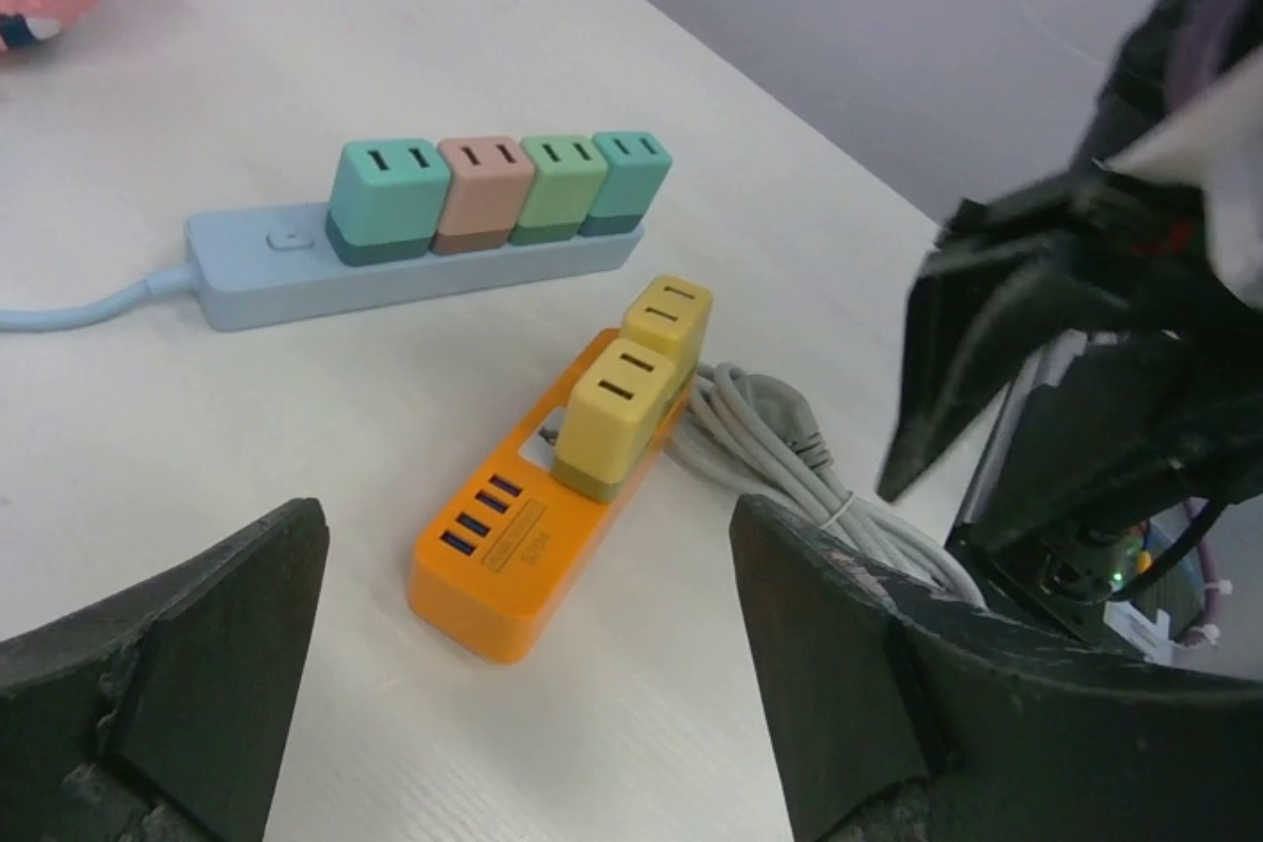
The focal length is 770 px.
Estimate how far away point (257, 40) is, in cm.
43.7
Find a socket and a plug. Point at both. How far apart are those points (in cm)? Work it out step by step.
Socket: at (277, 279), depth ≈ 30.6 cm
Plug: at (391, 181), depth ≈ 29.5 cm
Offset in the image plane ≈ 5.9 cm
Depth offset = 30.6 - 29.5 = 1.1 cm
Total distance = √(offset in the image plane² + depth offset²) = √(5.9² + 1.1²) = 6.0 cm
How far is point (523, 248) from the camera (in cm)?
37.0
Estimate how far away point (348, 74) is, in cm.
45.0
